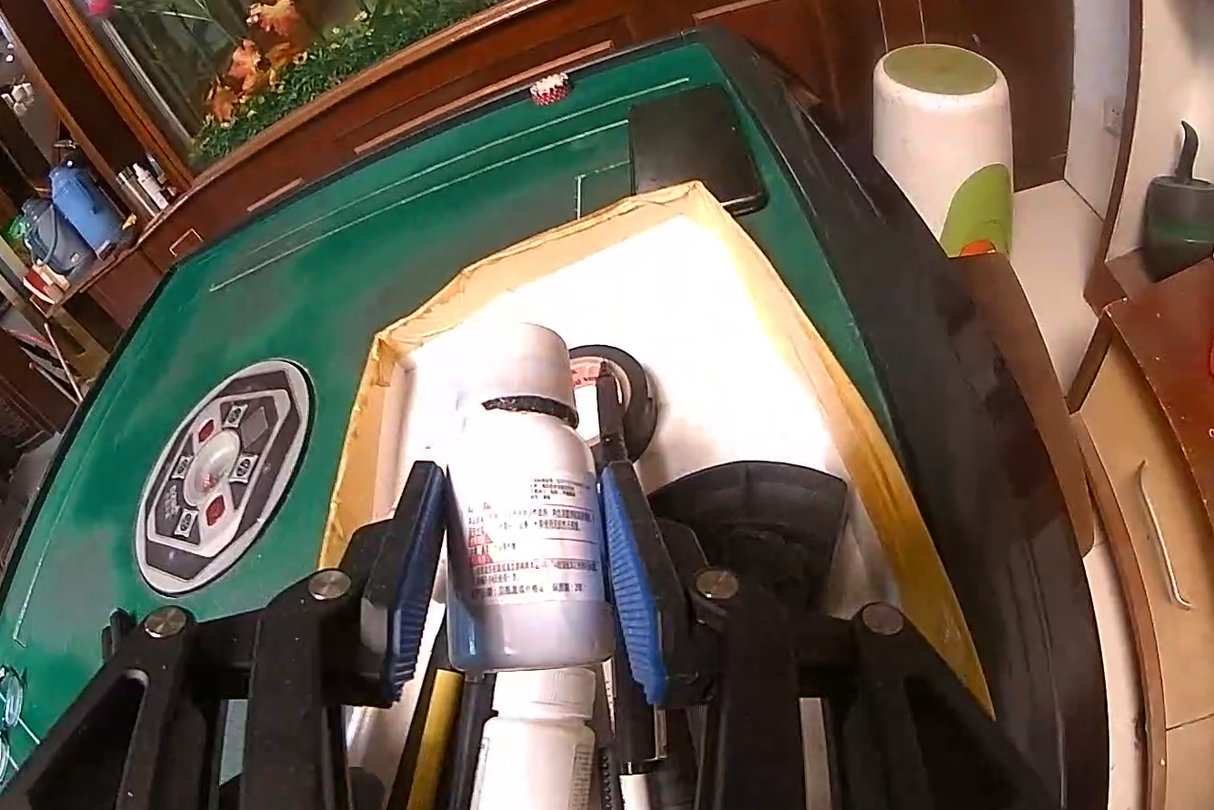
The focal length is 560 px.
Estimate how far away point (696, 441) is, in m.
0.196
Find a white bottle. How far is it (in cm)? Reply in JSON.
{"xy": [528, 598], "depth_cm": 9.2}
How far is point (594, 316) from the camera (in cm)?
25.1
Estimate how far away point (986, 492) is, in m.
0.132
